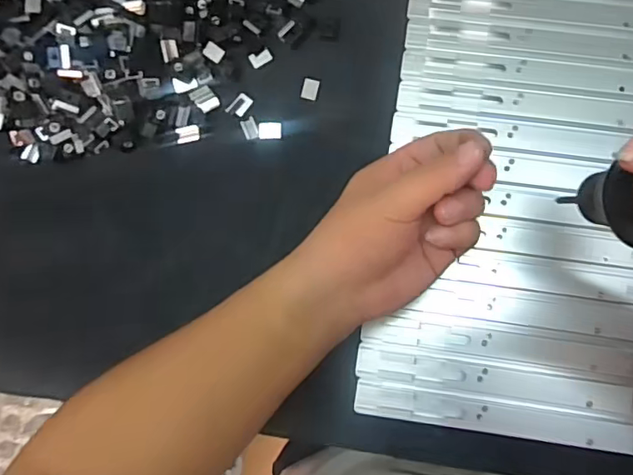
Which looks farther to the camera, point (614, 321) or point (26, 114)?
point (26, 114)

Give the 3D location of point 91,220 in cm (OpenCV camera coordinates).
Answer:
(-17.4, -1.4, 46.4)

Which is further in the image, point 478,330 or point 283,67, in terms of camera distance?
point 283,67

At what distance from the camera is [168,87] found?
17.42 inches

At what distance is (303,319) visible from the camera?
332mm

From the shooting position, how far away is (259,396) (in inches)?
14.19

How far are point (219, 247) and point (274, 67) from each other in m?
0.151

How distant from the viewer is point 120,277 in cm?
45.4

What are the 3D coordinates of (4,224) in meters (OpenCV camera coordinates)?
(-0.243, -0.011, 0.480)

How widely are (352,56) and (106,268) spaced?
0.849 ft

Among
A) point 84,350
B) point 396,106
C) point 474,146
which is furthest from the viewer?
point 84,350

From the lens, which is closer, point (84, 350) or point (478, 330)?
point (478, 330)

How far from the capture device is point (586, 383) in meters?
0.351

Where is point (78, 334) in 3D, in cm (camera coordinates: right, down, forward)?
(-18.1, 7.6, 46.0)

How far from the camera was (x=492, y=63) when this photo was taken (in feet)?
1.283

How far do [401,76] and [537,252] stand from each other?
0.574 feet

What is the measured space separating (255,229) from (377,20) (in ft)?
0.640

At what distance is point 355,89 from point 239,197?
127 millimetres

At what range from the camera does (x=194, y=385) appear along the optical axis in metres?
0.354

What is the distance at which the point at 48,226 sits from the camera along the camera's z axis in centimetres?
46.9

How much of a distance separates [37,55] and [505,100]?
35.6 centimetres

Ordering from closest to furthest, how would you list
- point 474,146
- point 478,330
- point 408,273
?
point 474,146, point 408,273, point 478,330

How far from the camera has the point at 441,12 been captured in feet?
1.339
